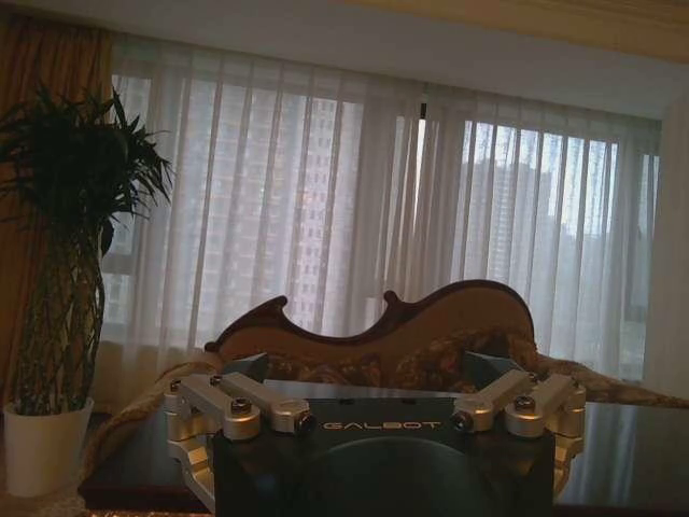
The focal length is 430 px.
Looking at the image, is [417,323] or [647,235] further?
[647,235]

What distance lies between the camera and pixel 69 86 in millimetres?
2414

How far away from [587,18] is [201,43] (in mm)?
2057

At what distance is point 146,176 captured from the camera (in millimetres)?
2119

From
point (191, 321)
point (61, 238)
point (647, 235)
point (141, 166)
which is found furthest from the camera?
point (647, 235)

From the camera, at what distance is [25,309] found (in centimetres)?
230.0

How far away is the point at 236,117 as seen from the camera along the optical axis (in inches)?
105.18

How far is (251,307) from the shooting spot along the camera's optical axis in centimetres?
263.5

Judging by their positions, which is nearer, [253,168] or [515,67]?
[515,67]

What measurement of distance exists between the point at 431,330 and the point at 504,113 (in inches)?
68.38

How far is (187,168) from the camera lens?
2633 millimetres

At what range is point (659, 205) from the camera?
2466mm

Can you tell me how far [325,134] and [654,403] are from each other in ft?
7.262

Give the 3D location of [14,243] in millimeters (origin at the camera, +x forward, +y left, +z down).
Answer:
(2322, 1860, -100)

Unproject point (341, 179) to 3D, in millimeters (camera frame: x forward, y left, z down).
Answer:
(2760, 36, -541)

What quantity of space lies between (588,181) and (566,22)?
1.351m

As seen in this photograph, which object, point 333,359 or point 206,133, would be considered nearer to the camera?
point 333,359

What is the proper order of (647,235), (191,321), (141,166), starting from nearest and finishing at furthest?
(141,166), (191,321), (647,235)

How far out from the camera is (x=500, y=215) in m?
2.927

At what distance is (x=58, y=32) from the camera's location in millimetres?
2403

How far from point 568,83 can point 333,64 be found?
1.378 meters

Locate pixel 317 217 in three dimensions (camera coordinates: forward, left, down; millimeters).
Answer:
(2735, 196, -292)

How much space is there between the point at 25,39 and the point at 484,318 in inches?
117.40
